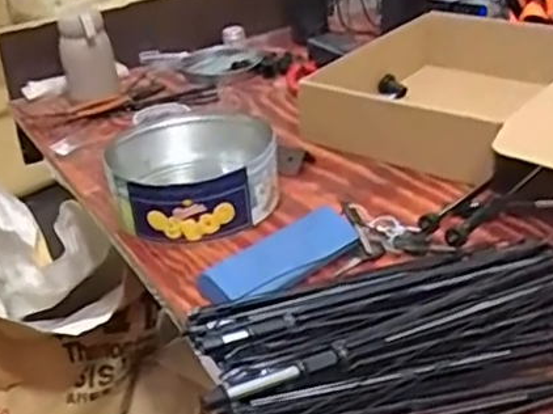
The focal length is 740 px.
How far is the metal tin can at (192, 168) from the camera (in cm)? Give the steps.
Edge pixels: (105, 176), (278, 176)
Real size ≈ 20.7 cm
Apparent size = 278 − 105 = 173 px
Depth = focal length × real size / apparent size = 740 × 20.7 / 173 = 88.5 cm
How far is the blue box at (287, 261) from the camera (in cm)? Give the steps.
Edge pixels: (207, 300), (350, 222)
Real size ≈ 15.4 cm
Apparent size = √((350 − 207)² + (300 − 222)²) = 163 px
Depth = focal length × real size / apparent size = 740 × 15.4 / 163 = 69.9 cm
